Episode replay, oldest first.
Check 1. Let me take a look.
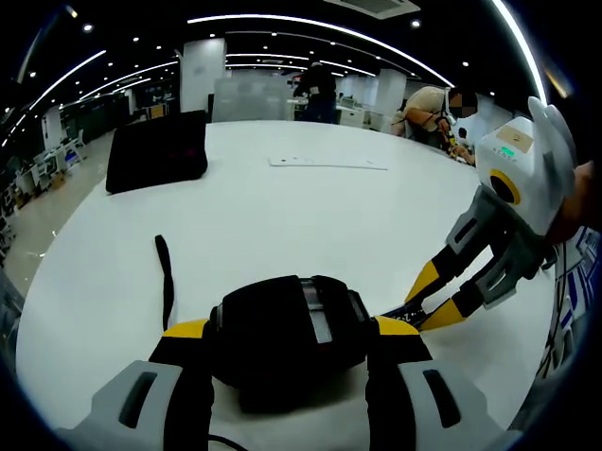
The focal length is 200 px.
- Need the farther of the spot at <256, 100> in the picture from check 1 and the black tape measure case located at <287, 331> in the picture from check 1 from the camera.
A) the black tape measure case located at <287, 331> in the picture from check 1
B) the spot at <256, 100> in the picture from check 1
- B
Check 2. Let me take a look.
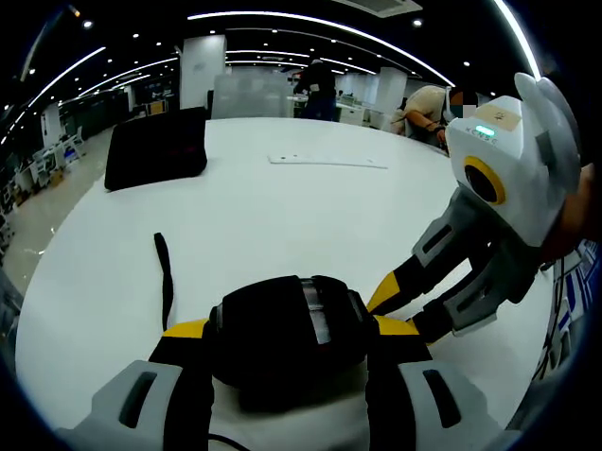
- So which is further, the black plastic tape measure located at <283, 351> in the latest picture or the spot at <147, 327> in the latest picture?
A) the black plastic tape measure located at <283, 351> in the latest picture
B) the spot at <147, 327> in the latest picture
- B
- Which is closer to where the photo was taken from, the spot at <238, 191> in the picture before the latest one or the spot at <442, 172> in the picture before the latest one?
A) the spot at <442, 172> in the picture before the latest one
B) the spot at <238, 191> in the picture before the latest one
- B
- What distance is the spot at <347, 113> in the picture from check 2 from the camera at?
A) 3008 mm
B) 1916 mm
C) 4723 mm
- A
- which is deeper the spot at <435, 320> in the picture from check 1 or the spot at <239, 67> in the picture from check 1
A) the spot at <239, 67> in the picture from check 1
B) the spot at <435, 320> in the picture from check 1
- A
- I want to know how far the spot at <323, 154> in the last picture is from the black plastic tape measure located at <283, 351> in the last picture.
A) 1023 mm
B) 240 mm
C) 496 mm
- C
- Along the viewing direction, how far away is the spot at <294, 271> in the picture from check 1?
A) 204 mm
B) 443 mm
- A
